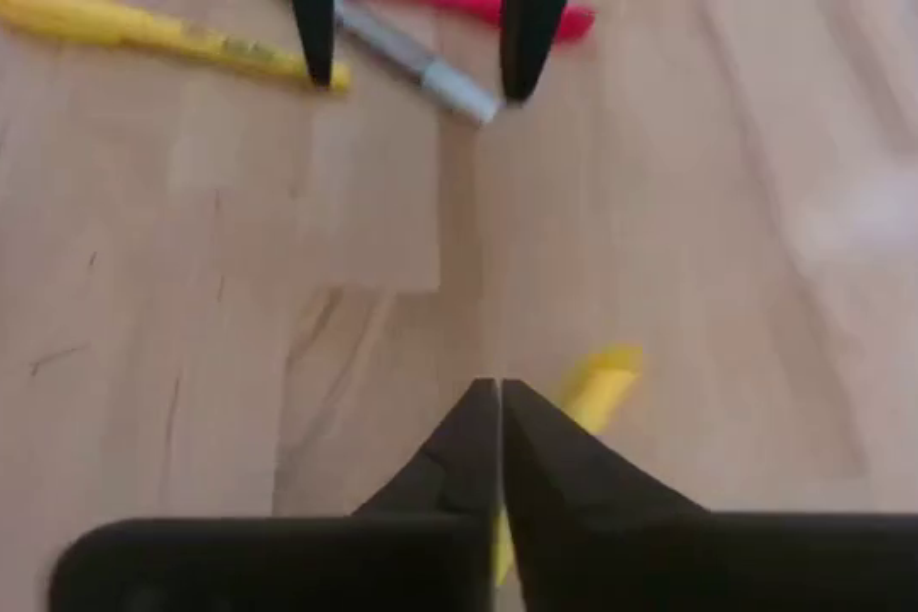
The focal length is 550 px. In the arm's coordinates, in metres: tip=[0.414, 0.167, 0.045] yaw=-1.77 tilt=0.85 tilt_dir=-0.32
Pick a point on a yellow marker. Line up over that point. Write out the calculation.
Yellow marker: at (606, 376)
Spot straight below the gripper: (457, 460)
Error right in the picture ≈ 0.046 m
Error up in the picture ≈ 0.026 m
Picture right, in the arm's axes = (cos(yaw), sin(yaw)) = (cos(-1.77), sin(-1.77)) = (-0.198, -0.980)
Picture up, in the arm's axes = (-sin(yaw), cos(yaw)) = (0.980, -0.198)
Move = error right × picture right + error up × picture up = 0.046 × (-0.198, -0.980) + 0.026 × (0.980, -0.198) = (0.016, -0.050) m
Target = tip + move = (0.414, 0.167) + (0.016, -0.050) = (0.430, 0.117) m
Length of the move = √(0.016² + (-0.050)²) = 0.052 m
Lined up already (within 0.02 m)? 0.052 ≥ 0.02, so no
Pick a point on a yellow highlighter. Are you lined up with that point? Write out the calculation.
Yellow highlighter: at (211, 48)
Spot straight below the gripper: (457, 460)
Error right in the picture ≈ -0.093 m
Error up in the picture ≈ 0.140 m
Picture right, in the arm's axes = (cos(yaw), sin(yaw)) = (cos(-1.77), sin(-1.77)) = (-0.198, -0.980)
Picture up, in the arm's axes = (-sin(yaw), cos(yaw)) = (0.980, -0.198)
Move = error right × picture right + error up × picture up = -0.093 × (-0.198, -0.980) + 0.140 × (0.980, -0.198) = (0.156, 0.063) m
Target = tip + move = (0.414, 0.167) + (0.156, 0.063) = (0.570, 0.230) m
Length of the move = √(0.156² + 0.063²) = 0.168 m
Lined up (within 0.02 m)? 0.168 ≥ 0.02, so no
